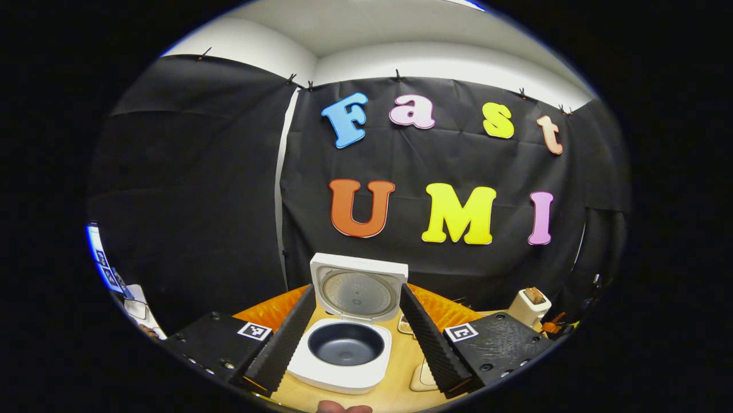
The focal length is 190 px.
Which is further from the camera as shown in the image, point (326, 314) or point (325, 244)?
point (325, 244)

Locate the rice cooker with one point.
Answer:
(344, 350)

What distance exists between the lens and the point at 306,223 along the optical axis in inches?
33.59

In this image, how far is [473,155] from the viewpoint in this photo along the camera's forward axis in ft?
2.19

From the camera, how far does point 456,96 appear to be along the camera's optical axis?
2.129ft

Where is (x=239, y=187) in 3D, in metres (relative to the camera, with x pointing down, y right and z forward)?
(-0.108, -0.557, 0.660)

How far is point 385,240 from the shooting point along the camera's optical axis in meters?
0.79

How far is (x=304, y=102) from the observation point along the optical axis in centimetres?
84.6

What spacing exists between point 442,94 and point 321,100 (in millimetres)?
652

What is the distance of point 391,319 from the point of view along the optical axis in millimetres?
390

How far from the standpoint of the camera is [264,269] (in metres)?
0.79

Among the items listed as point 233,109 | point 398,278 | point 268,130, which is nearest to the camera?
point 398,278

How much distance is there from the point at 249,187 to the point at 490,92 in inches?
51.75

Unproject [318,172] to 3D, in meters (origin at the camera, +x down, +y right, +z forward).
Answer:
(-0.203, -0.233, 0.857)

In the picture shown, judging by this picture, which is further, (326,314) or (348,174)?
(348,174)

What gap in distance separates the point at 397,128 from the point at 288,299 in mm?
848

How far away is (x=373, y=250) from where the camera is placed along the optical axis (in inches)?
31.18

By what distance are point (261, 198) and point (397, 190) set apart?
2.086 ft
